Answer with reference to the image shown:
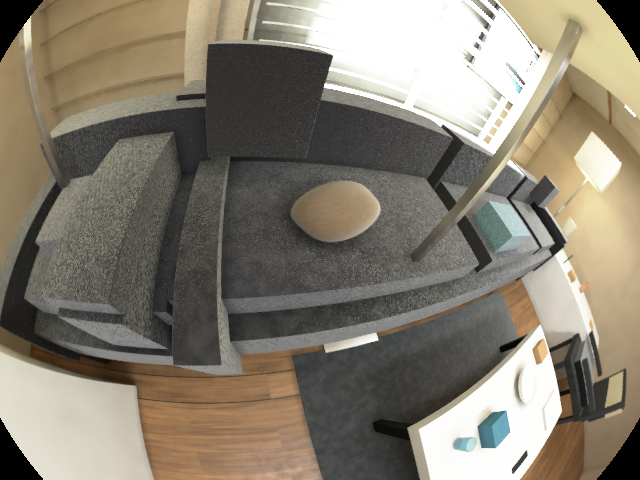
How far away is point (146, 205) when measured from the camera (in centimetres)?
40.1

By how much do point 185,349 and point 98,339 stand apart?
41.8 centimetres

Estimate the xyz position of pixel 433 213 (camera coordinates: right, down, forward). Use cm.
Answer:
(51.0, -11.9, 89.7)

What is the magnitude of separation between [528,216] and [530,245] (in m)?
0.64

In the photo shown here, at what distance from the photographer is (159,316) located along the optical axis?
1.396 feet

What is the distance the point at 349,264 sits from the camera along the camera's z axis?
2.036ft

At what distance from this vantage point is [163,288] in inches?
17.22

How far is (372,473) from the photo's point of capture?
679 mm

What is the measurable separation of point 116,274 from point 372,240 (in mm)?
683

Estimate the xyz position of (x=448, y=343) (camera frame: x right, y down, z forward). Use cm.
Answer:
(91.8, 73.9, 127.0)

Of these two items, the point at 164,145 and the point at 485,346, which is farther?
the point at 485,346

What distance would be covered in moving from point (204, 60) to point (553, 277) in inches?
147.46

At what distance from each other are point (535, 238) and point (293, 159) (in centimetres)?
203.6

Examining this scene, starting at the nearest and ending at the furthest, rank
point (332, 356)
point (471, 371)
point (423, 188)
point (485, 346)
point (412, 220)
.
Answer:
point (412, 220) < point (423, 188) < point (332, 356) < point (471, 371) < point (485, 346)

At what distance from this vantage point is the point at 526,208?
156.8 centimetres

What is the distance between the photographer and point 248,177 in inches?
29.06

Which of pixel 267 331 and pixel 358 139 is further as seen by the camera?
pixel 358 139

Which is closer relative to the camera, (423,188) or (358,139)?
(358,139)

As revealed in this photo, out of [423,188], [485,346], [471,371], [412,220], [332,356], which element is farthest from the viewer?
[485,346]

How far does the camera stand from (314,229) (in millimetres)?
575

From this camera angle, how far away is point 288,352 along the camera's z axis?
106.9 centimetres

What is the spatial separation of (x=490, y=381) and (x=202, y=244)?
135.6cm

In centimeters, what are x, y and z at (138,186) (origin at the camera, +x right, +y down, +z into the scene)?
(-41.9, -12.4, 37.8)
